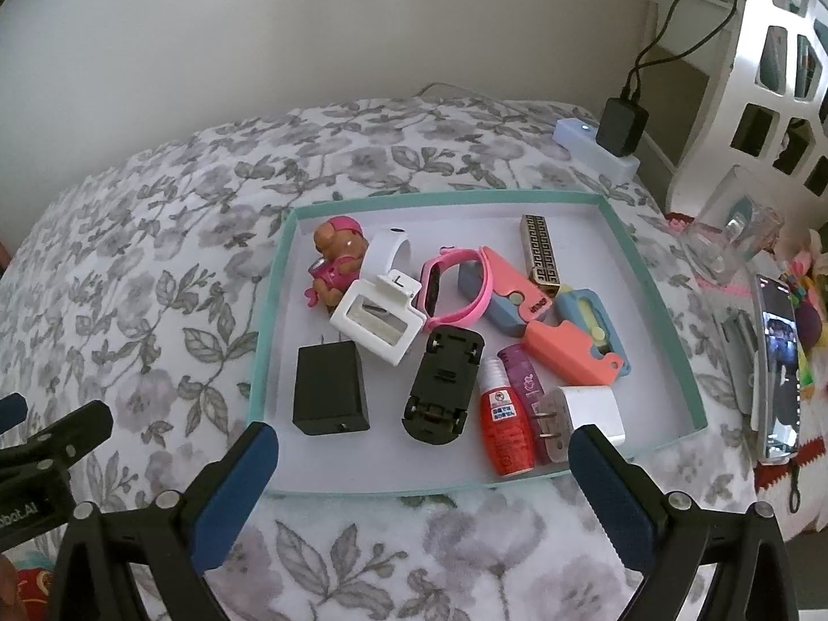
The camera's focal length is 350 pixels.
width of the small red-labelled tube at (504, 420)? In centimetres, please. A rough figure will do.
3 centimetres.
